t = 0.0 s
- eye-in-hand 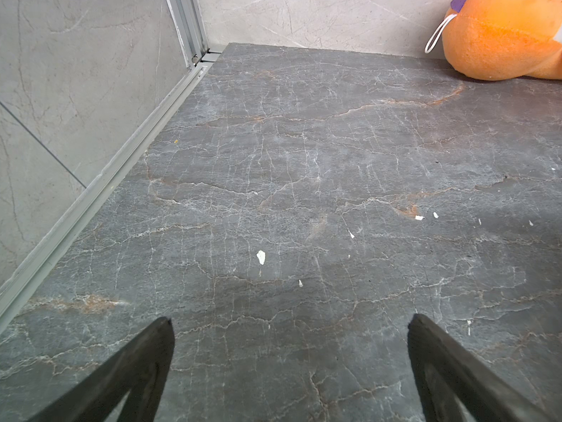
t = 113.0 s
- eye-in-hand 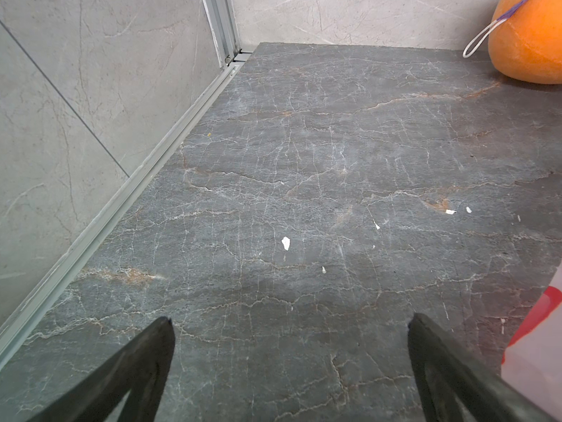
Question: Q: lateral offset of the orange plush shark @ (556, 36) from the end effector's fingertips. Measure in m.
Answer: right by 0.245

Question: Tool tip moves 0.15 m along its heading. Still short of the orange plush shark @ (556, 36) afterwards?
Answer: Yes

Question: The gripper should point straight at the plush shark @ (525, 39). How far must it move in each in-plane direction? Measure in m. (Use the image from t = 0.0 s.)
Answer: right by 0.231 / up by 0.114

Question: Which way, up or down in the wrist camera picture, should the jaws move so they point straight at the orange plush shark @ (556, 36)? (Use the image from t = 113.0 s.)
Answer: up

